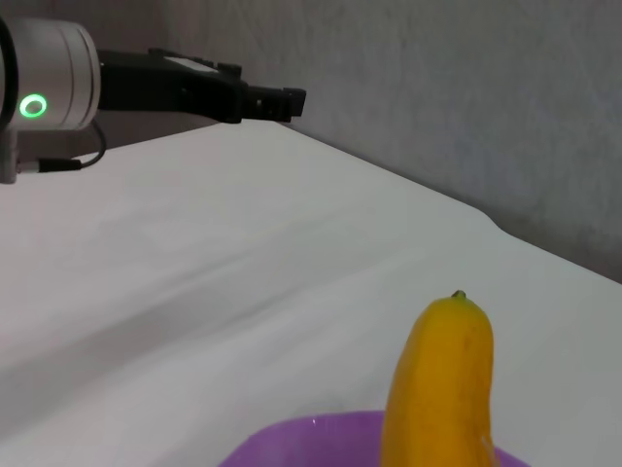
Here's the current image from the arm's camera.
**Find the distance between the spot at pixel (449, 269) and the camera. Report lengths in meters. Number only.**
0.540

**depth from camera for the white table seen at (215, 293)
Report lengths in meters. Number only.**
0.479

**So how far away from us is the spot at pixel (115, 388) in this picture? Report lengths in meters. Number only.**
0.387

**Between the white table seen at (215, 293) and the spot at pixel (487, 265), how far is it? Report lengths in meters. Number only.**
0.255

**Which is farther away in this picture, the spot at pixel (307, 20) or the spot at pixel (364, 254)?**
spot at pixel (307, 20)

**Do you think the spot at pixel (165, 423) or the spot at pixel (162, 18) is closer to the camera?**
spot at pixel (165, 423)

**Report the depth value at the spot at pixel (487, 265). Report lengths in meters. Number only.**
0.555

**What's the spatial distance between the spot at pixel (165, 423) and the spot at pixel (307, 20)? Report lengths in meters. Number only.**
0.500

